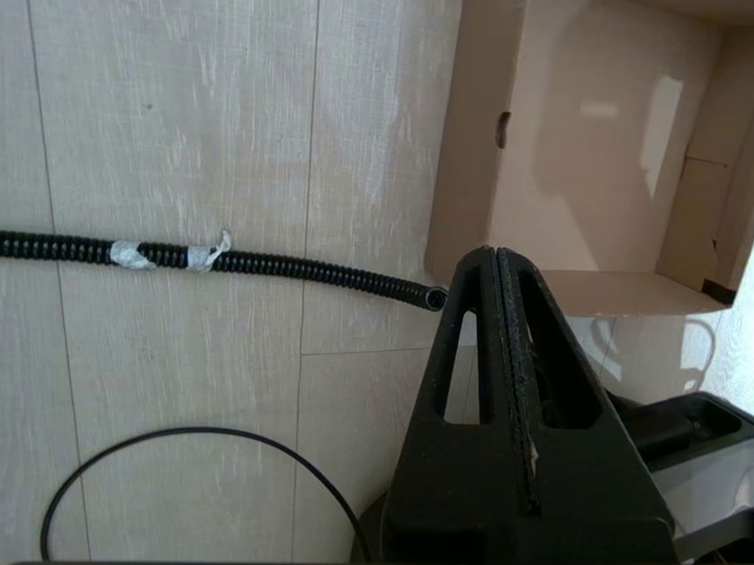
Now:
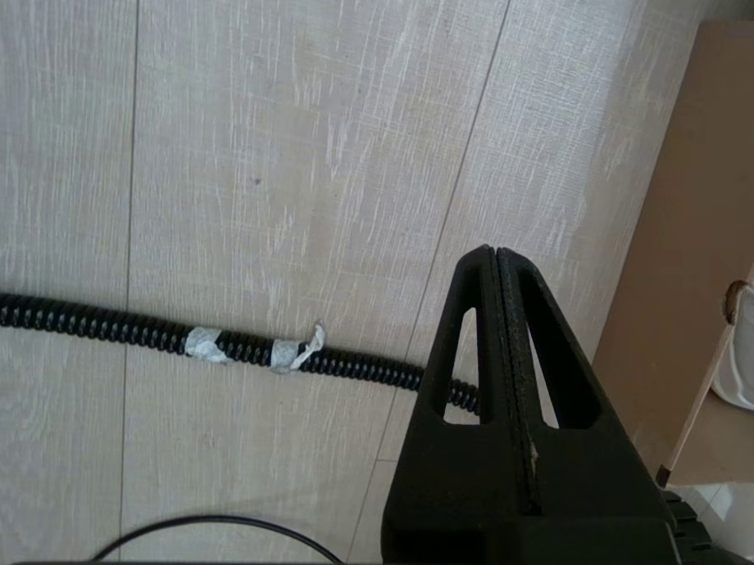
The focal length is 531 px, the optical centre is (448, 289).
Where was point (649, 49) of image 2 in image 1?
out of view
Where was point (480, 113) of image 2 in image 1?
[320, 32]
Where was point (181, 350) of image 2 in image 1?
[108, 260]
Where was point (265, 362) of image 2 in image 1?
[182, 264]
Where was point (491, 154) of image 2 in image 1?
[337, 65]
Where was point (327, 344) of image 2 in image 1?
[235, 246]
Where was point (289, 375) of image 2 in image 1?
[207, 277]
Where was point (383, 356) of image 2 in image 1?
[287, 252]
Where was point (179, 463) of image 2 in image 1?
[124, 379]
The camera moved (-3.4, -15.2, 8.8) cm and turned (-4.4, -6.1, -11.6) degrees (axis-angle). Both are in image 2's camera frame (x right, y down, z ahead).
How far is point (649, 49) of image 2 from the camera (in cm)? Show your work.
Match in image 1: out of view, so can't triangulate
Depth by eye ≈ 36.2 cm
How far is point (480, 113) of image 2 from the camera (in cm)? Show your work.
Match in image 1: (320, 32)
Lens distortion: small
With the camera's turn undone = (320, 32) rotated by (4.4, 6.1, 11.6) degrees = (434, -32)
Parallax in y = -32 − 113 = -145 px
Pixels from centre = -32 − 289 = -321 px
Depth = (focal length × move down − pixels from centre × move ahead) ÷ parallax = (531 × (-15.2) − (-321) × 8.8) ÷ (-145) = (-8071.2 − (-2824.8)) ÷ (-145) = -5246.4 ÷ (-145) = 36.2 cm
